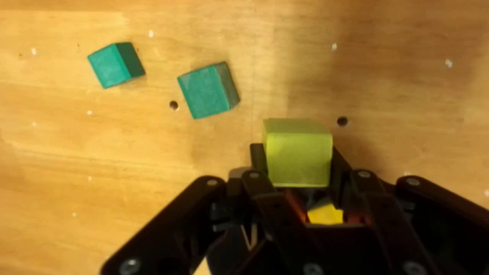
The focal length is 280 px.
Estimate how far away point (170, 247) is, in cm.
8.4
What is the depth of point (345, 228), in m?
0.095
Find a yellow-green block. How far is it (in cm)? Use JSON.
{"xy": [298, 158], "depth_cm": 15.0}
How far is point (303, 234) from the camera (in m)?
0.080
